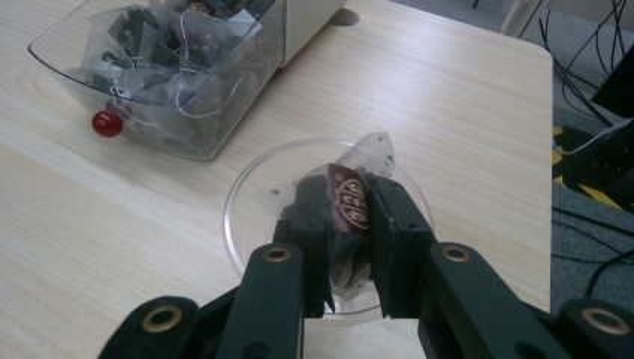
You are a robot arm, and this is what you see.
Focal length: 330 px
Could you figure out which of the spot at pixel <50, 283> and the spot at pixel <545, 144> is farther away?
the spot at pixel <545, 144>
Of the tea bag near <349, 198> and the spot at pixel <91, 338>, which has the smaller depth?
the tea bag near <349, 198>
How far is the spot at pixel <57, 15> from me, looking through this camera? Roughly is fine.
34 cm
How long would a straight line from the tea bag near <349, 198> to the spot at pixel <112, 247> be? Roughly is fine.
17 cm
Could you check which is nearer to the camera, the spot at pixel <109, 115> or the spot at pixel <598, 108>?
the spot at pixel <109, 115>
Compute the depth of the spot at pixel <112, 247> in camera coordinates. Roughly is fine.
19 cm
